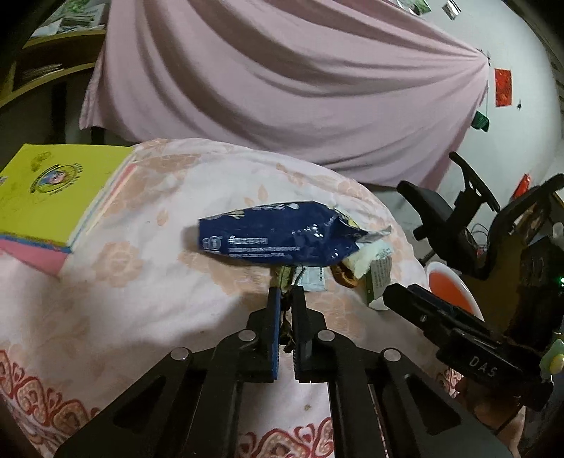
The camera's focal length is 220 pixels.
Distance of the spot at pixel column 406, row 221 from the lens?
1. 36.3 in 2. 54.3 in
2

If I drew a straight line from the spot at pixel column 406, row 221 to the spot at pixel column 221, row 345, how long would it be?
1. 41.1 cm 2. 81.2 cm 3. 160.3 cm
3

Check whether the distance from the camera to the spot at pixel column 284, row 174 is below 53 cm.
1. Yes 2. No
1

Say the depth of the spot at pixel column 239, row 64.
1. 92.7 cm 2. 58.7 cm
2

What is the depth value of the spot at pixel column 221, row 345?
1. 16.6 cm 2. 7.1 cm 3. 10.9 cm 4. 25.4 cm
2

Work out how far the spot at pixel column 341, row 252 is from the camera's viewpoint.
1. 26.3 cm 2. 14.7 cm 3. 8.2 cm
2

